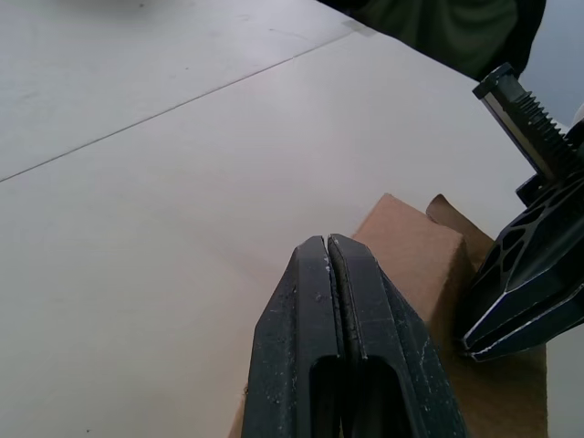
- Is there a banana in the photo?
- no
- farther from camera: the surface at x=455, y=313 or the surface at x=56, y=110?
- The surface at x=56, y=110.
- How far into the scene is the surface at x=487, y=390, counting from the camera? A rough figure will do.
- 10cm.
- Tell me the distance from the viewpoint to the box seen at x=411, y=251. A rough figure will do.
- 12cm.
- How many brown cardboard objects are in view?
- one
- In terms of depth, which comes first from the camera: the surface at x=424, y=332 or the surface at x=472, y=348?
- The surface at x=424, y=332.
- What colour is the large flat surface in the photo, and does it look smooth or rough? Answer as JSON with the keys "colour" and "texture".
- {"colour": "white", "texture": "smooth"}
